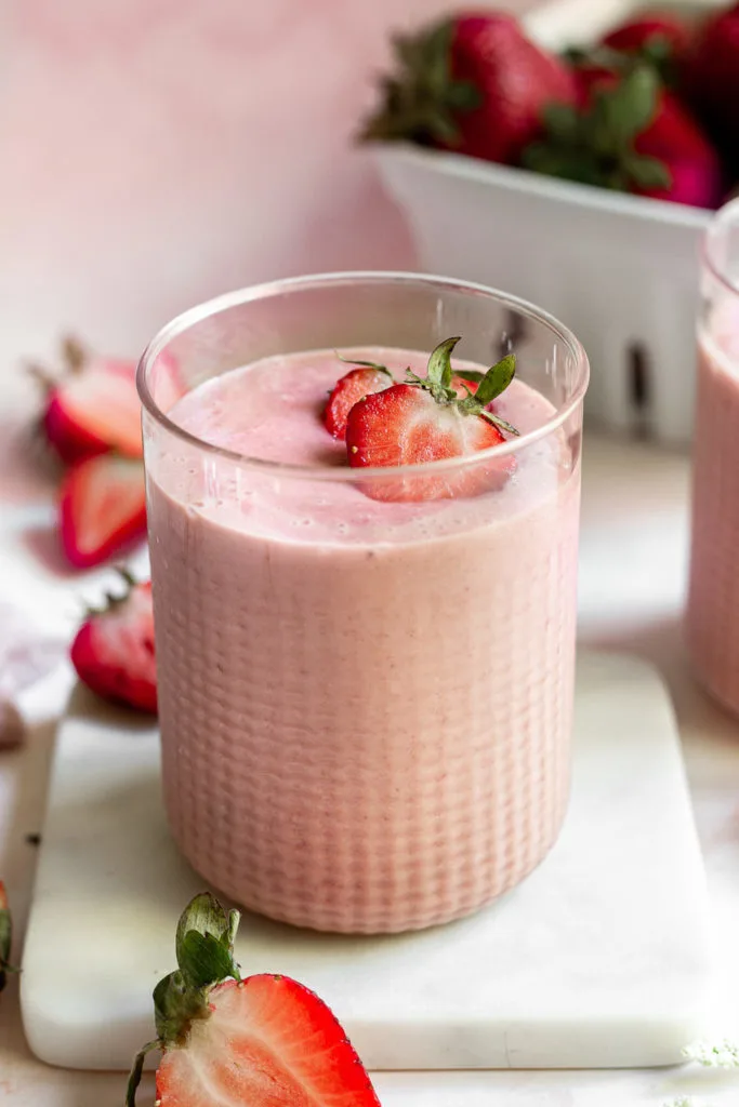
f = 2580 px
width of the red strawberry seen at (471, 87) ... 37 mm
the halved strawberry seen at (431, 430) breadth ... 31 mm
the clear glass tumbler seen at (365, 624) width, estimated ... 74 mm
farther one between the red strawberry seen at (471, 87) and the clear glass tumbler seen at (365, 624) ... the red strawberry
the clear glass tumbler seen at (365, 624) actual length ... 116 mm
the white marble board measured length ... 123 mm
